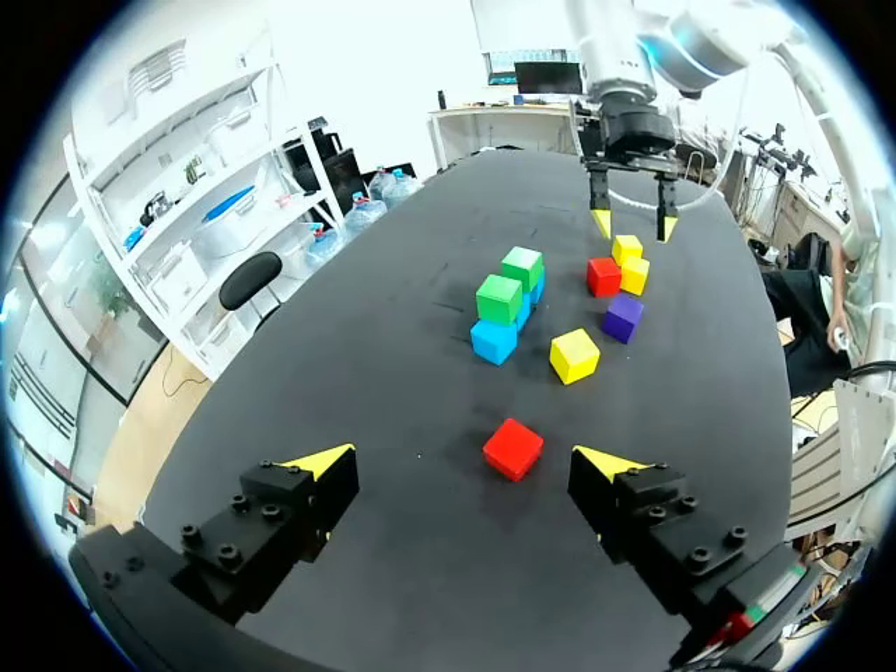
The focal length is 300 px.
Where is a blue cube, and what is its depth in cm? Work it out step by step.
Location: (493, 339)
Edge pixels: (491, 361), (495, 323)
Apparent size = √((495 - 491)² + (361 - 323)²) = 38 px
Physical size ≈ 3.4 cm
Distance from the camera = focal length · physical size / apparent size = 300 · 3.4 / 38 = 26.8 cm
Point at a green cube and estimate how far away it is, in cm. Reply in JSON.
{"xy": [499, 297], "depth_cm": 23.5}
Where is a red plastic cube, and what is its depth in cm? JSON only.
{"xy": [511, 451], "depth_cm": 18.4}
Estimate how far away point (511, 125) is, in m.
2.516
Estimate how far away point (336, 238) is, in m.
1.386
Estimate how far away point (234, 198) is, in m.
1.027
